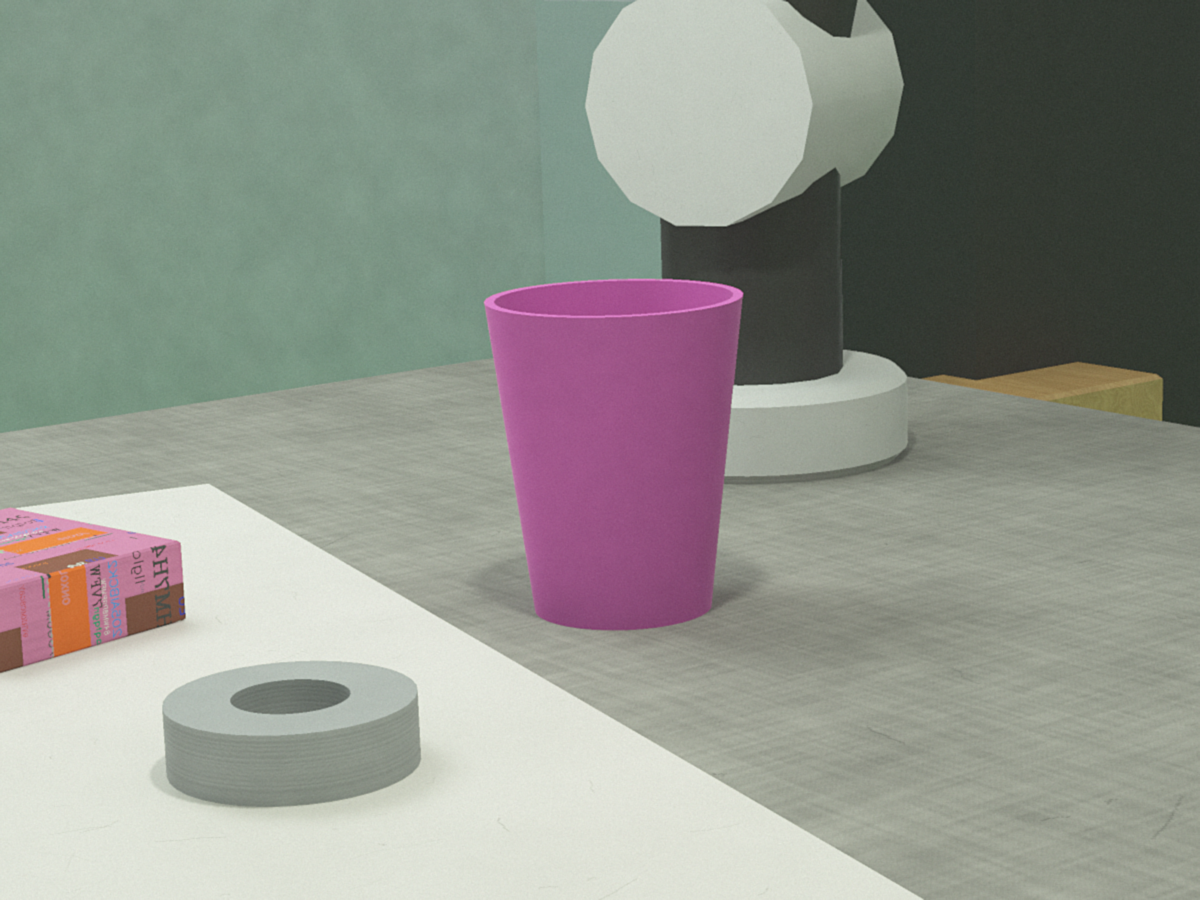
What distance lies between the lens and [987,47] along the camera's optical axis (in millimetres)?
2343

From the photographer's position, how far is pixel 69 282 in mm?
3386

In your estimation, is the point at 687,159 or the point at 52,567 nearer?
the point at 52,567

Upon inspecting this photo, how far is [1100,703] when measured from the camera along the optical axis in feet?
2.419

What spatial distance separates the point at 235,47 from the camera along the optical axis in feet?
10.735

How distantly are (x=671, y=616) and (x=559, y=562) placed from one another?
1.54 inches

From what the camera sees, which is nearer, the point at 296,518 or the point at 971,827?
the point at 971,827

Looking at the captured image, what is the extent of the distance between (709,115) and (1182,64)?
1.590 meters

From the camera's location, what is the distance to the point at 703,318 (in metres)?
0.806

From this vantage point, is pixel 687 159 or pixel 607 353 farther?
pixel 687 159

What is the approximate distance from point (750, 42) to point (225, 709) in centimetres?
40.8

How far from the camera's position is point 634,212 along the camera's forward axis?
2594 millimetres

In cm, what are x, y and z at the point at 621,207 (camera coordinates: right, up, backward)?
(2.1, 24.0, -261.0)

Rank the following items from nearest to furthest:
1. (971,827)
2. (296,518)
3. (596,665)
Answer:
(971,827)
(596,665)
(296,518)

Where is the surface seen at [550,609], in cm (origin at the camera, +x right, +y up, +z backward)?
(-1.6, -5.1, -83.8)

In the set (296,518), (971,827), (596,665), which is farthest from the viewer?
(296,518)

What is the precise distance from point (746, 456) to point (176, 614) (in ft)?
0.866

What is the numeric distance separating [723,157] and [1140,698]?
34.3cm

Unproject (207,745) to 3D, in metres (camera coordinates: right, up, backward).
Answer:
(-0.100, -0.076, -0.675)

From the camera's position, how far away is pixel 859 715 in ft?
2.407

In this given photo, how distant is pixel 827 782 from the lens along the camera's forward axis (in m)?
0.679

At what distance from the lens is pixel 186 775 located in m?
0.683

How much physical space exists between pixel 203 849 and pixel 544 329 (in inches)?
8.77
